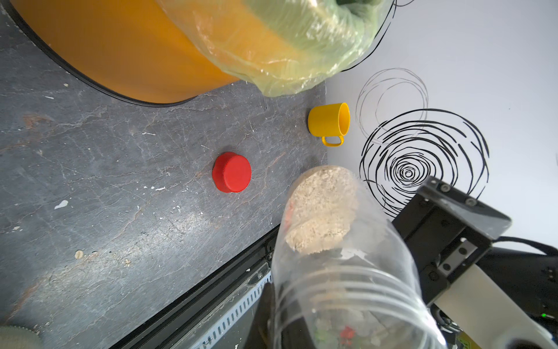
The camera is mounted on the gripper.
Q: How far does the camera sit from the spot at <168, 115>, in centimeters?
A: 28.6cm
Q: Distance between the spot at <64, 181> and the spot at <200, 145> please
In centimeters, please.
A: 16.5cm
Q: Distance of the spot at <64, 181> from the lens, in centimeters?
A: 21.3cm
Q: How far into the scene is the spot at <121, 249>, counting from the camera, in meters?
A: 0.257m
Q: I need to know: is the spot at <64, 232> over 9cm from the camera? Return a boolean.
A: true
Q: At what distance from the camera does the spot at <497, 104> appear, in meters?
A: 0.448m
